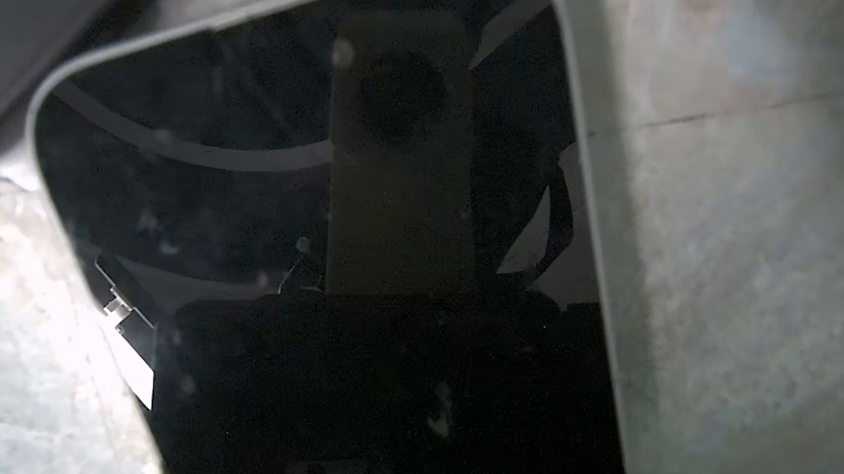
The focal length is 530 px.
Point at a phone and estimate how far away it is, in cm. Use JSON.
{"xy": [311, 163], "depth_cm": 7.5}
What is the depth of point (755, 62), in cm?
7.6
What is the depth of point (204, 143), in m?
0.07
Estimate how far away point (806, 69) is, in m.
0.08
